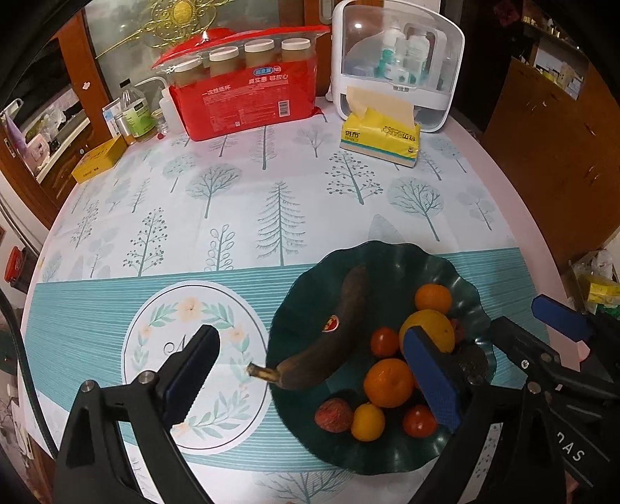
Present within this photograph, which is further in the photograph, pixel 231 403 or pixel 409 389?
pixel 231 403

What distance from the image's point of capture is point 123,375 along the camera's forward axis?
8.10 inches

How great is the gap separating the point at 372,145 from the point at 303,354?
13.38 inches

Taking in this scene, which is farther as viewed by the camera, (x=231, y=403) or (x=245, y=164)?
(x=245, y=164)

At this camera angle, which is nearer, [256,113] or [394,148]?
[394,148]

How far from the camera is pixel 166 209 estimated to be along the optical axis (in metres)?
0.33

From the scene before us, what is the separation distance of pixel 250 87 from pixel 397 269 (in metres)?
0.40

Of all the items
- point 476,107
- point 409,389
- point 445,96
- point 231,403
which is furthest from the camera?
point 476,107

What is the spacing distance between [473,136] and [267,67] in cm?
222.0

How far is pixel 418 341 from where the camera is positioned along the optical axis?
0.313ft

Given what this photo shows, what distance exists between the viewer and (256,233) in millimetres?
301

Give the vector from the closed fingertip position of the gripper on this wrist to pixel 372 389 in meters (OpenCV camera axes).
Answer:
(0.054, 0.072, 0.045)

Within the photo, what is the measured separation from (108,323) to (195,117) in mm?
399

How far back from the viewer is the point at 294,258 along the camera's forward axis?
282 mm

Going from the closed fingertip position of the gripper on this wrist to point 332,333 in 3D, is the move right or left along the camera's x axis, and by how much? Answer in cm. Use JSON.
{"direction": "right", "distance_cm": 2.1}

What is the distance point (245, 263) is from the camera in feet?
0.92

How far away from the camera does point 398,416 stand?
0.18 meters

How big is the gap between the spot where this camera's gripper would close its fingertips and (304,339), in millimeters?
99

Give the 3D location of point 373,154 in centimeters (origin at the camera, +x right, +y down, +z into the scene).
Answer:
(11.2, -18.7, 37.0)

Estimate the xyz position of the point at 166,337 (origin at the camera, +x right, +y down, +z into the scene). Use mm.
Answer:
(-166, 88, 234)

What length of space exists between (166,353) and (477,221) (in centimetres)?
47.2

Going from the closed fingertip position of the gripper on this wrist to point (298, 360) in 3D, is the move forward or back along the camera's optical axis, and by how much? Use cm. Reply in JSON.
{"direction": "forward", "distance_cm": 5.7}

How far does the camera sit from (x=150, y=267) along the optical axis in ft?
0.92

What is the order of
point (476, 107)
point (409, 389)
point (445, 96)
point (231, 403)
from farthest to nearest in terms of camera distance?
point (476, 107)
point (445, 96)
point (231, 403)
point (409, 389)

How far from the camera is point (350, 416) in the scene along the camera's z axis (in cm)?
17.0

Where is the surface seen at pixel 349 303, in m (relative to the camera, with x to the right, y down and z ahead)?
(0.037, 0.037, 0.214)

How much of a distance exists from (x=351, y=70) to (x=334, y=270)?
0.38 metres
